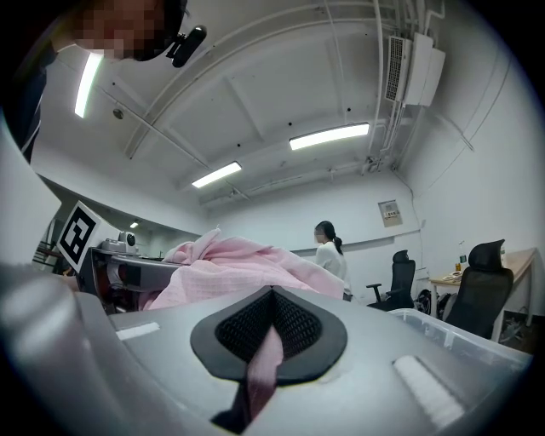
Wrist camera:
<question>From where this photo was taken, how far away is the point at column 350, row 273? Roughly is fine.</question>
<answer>2.2 m</answer>
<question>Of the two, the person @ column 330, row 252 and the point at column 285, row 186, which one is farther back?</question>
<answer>The point at column 285, row 186</answer>
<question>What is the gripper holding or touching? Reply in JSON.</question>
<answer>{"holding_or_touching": "pink fabric"}</answer>
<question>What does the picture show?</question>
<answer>A fisheye view from a gripper with pink cloth at its fingers, in a white-walled room with a pile of pink fabric, black office chairs, a desk, a person in white with a dark ponytail, and another person close by at the upper left.</answer>
